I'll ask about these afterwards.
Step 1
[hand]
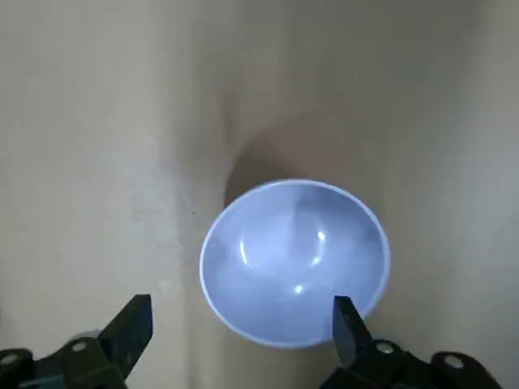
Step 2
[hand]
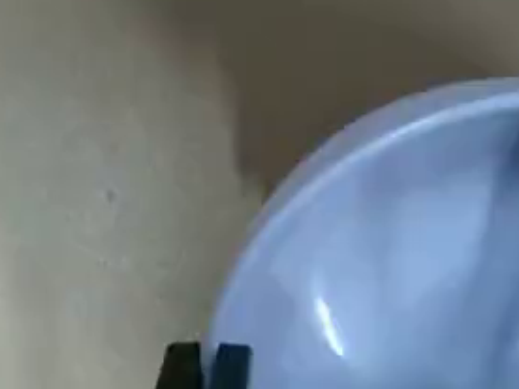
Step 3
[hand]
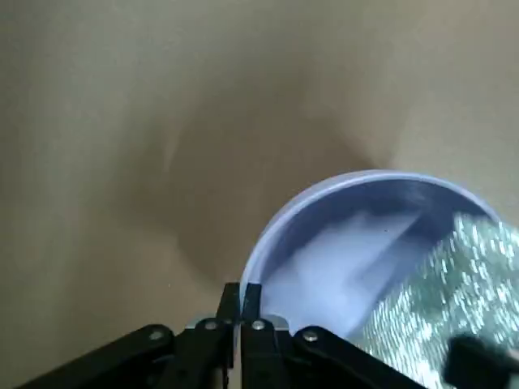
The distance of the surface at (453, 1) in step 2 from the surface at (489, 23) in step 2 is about 0.011 m.
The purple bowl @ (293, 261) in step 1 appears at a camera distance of 0.279 m.
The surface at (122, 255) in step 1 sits 0.284 m from the camera.
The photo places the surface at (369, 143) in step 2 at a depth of 0.119 m.
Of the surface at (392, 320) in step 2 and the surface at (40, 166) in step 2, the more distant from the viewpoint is the surface at (40, 166) in step 2.
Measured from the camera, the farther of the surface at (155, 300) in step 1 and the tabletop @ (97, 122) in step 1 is the surface at (155, 300) in step 1.
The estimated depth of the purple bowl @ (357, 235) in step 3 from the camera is 0.160 m.
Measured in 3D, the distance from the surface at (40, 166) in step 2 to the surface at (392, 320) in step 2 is 0.103 m.
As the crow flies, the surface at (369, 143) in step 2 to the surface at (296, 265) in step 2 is 0.050 m.
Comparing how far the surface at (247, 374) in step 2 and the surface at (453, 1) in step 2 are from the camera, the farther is the surface at (453, 1) in step 2.
